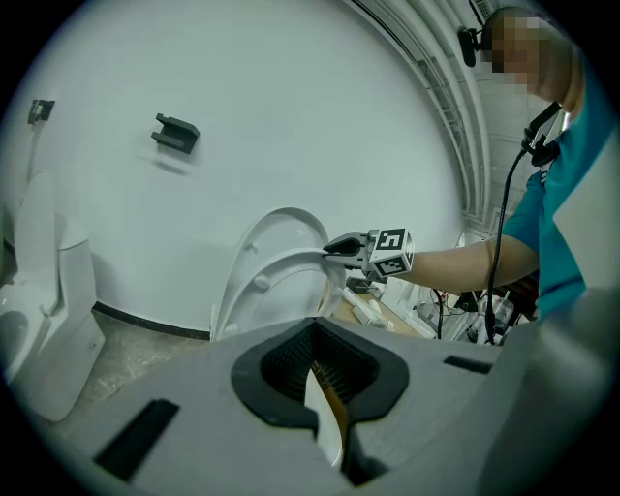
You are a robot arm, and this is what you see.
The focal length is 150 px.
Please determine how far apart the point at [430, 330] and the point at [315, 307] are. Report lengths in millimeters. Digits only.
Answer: 2042
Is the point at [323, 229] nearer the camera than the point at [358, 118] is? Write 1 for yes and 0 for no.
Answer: 1
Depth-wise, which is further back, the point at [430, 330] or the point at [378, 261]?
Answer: point at [430, 330]
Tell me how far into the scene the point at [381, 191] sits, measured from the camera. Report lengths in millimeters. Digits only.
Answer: 900
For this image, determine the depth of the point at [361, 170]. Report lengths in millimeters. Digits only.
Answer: 783
